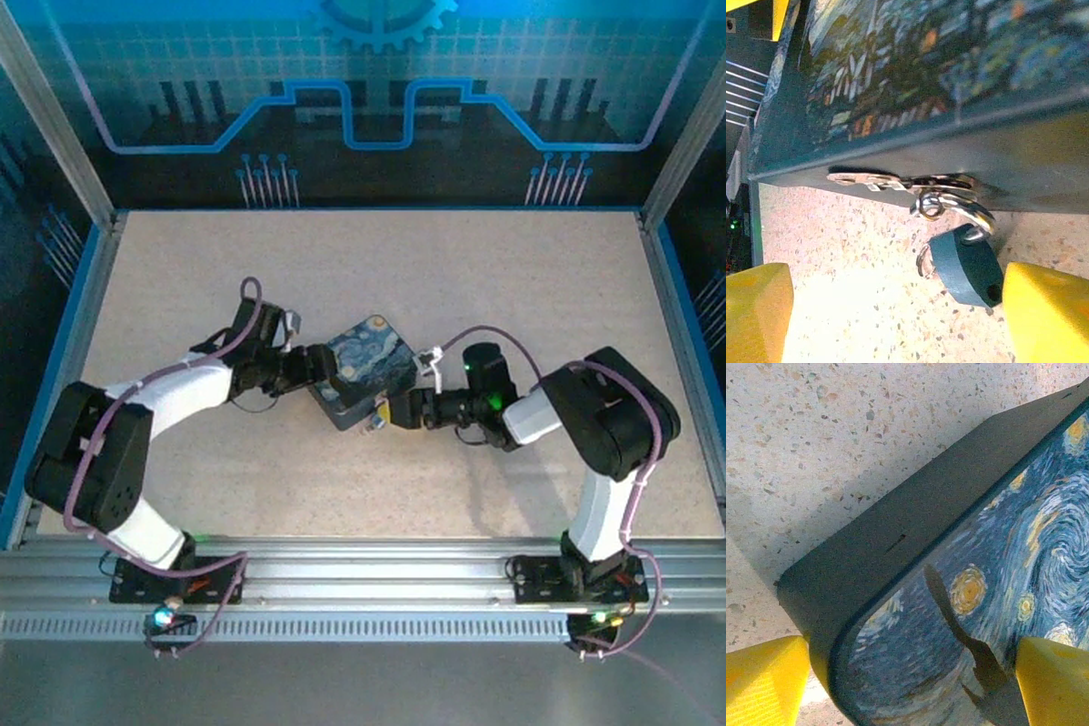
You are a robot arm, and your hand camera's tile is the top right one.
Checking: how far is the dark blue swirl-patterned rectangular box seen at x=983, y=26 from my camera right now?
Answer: Somewhere near 0.041 meters.
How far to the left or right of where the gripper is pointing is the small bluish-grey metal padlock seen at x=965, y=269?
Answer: That's 0.021 meters to the right.
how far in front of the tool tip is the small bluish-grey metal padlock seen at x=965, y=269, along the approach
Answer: I'd say 0.011 meters.
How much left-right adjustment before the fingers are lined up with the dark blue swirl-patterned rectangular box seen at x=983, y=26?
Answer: Estimate: 0.009 meters to the right.
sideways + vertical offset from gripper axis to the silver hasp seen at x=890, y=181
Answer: Go 0.002 meters to the left and 0.032 meters up.
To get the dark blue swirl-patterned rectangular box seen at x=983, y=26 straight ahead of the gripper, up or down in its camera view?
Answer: Go up to aim at the dark blue swirl-patterned rectangular box seen at x=983, y=26.
